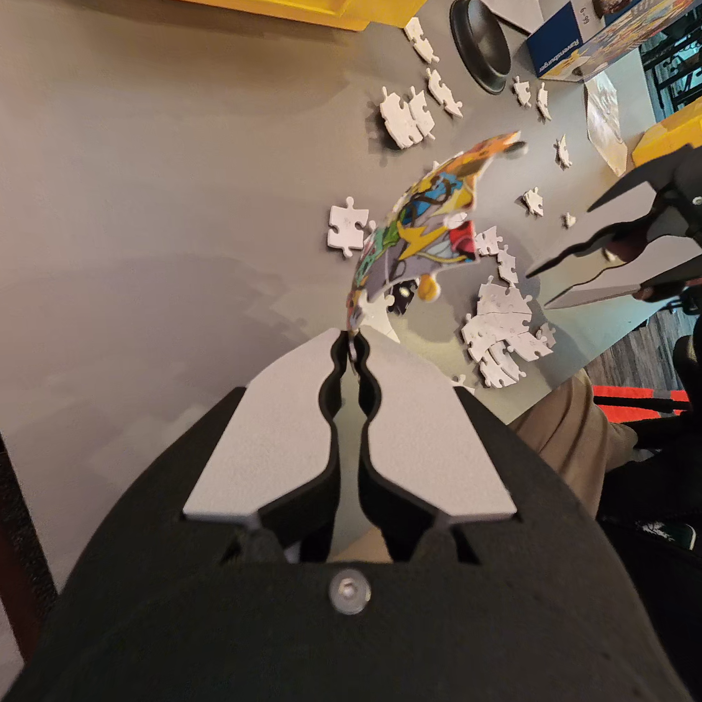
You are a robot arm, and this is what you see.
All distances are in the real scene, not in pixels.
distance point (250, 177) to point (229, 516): 17 cm
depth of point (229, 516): 6 cm
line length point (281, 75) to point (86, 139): 12 cm
